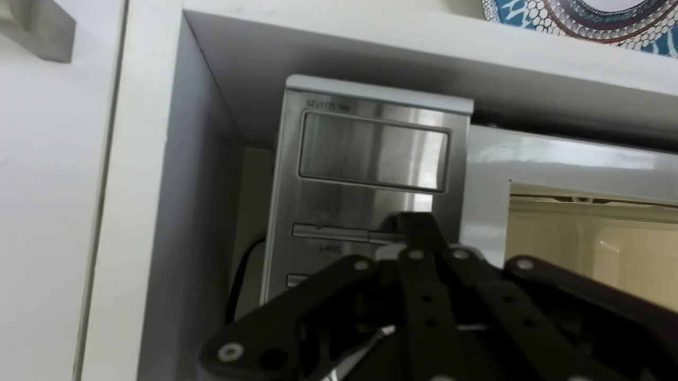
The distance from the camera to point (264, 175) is 19.9 inches.
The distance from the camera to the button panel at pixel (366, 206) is 6.6 inches.
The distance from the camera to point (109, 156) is 5.7 inches.
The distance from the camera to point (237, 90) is 9.7 inches.
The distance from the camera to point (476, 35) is 6.7 inches.
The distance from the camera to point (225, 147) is 12.5 inches.
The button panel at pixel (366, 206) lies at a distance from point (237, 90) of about 5.1 inches.
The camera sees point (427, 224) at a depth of 6.0 inches.
